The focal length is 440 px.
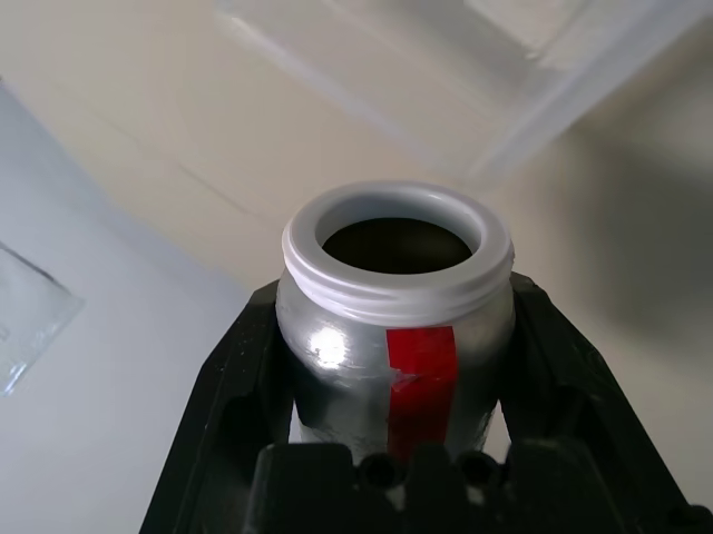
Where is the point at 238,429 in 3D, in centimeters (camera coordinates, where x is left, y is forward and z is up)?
(2.1, 7.7, -2.8)

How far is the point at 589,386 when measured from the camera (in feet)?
0.24

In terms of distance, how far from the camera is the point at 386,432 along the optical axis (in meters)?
0.09

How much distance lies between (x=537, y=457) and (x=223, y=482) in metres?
0.05

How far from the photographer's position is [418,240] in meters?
0.11

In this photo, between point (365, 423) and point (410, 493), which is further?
point (365, 423)

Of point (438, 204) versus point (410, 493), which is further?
point (438, 204)

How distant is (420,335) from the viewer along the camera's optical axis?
0.08 m

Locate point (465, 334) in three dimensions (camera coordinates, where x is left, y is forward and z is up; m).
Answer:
(-0.020, 0.083, -0.012)

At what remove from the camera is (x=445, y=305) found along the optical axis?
0.08 metres

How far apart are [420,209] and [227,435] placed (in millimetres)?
66

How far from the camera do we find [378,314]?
7.8cm

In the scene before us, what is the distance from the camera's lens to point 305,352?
85mm

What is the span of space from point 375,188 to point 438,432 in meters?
0.06

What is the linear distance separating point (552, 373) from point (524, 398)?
0.50 inches

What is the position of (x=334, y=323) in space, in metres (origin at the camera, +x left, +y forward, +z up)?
(0.004, 0.082, -0.010)

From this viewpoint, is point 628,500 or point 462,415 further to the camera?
point 462,415

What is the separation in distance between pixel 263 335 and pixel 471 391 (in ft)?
0.14

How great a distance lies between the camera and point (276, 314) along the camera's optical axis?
97 mm

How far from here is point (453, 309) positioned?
0.08 m

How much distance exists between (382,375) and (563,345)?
3.5cm
